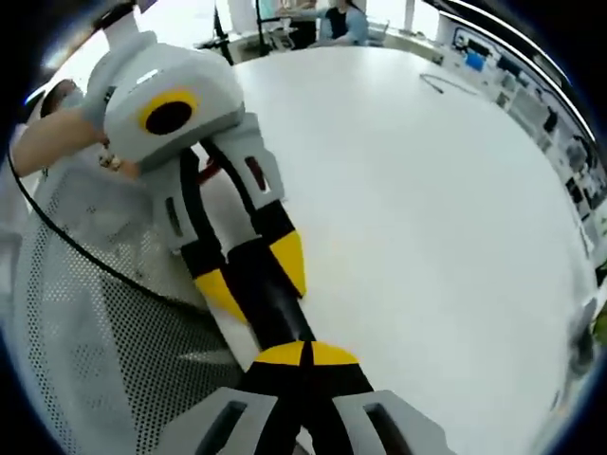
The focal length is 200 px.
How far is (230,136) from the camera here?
94 millimetres

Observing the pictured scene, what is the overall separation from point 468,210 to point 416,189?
0.073 metres

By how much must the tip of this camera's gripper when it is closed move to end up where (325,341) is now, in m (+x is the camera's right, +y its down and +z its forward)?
(0.005, 0.016, 0.009)

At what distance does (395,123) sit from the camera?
0.235 meters

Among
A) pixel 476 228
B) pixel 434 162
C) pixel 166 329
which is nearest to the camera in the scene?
pixel 166 329

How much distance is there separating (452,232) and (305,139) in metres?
0.197

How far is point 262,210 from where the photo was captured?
116 millimetres

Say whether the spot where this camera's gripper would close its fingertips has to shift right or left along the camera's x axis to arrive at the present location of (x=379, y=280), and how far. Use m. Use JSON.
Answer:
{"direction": "right", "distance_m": 0.049}

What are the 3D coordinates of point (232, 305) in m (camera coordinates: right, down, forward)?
(-0.049, 0.042, 0.128)

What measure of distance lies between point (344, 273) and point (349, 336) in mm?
50

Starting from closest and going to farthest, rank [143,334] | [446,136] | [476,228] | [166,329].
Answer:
1. [143,334]
2. [166,329]
3. [476,228]
4. [446,136]

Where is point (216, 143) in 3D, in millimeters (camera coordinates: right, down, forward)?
(-48, -56, 93)

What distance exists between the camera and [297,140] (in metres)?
0.220

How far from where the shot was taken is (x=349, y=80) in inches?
12.07

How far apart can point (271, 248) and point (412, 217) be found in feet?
0.447

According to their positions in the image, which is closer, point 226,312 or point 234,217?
point 226,312

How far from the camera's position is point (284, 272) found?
0.133 m

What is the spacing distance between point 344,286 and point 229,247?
0.340 feet

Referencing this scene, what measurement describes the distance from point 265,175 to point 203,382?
0.550 feet

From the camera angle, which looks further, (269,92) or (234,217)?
(269,92)

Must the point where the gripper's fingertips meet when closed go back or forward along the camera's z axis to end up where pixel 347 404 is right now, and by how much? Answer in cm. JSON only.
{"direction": "back", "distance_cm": 8.3}

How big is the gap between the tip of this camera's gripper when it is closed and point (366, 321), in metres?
0.038

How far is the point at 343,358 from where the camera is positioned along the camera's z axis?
0.078 m

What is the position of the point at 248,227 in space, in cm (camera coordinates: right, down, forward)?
(-5.0, -1.6, 17.6)

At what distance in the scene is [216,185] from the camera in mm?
199

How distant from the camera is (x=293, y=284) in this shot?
136 mm

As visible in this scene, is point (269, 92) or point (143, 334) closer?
point (143, 334)
